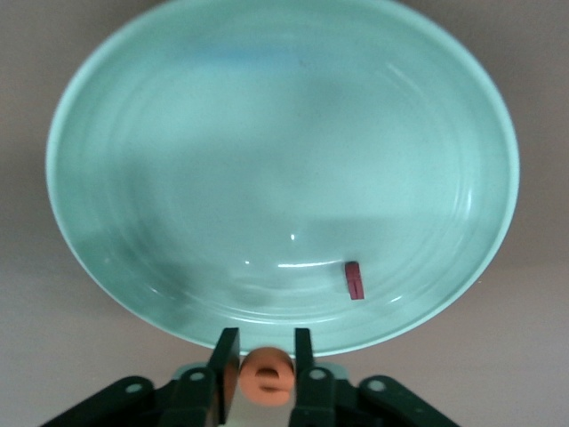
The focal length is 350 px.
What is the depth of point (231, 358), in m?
0.140
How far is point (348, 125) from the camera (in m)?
0.141
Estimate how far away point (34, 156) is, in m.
0.156
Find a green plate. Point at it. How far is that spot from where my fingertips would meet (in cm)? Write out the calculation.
Where the fingertips would meet: pixel (265, 347), depth ≈ 16.4 cm
Green plate: pixel (133, 133), depth ≈ 13.8 cm
Forward = object depth − fingertip depth = 13.8 − 16.4 = -2.6 cm
Right of the fingertips ≈ -5.1 cm
Down from the fingertips ≈ -9.6 cm
Total distance = √(forward² + right² + down²) = √((-2.6)² + (-5.1)² + (-9.6)²) = 11.2 cm
